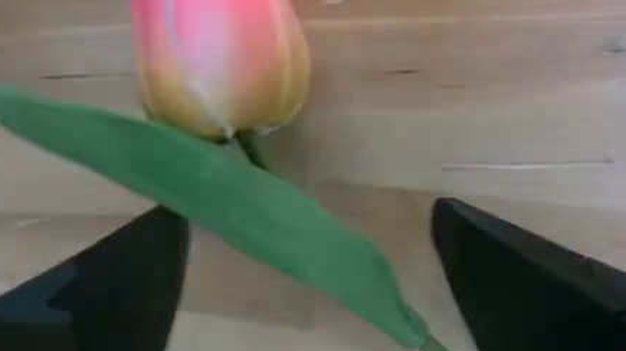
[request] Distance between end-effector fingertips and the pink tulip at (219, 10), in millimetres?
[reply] Right now, the pink tulip at (219, 10) is 53 mm from the gripper tips.
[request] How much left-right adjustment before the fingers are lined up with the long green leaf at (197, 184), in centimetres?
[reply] Centering the tool tip on the long green leaf at (197, 184) calls for a sideways translation of 2.5 cm left.
